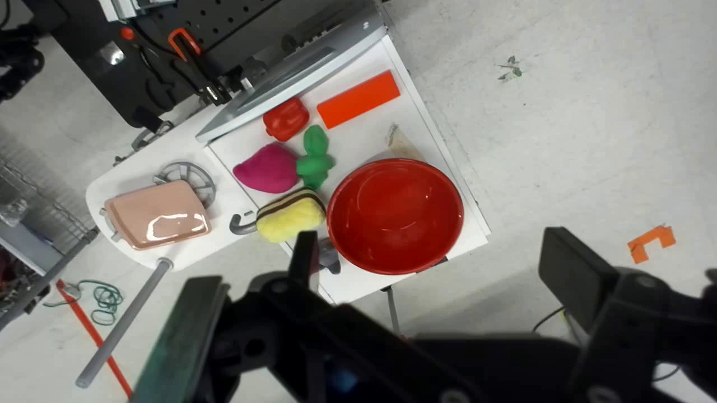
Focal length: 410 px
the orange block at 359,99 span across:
1.2 inches
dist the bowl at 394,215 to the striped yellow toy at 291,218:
5.4 inches
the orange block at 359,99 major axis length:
3.5 inches
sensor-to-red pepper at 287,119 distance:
17.2 inches
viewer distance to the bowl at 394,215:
21.1 inches
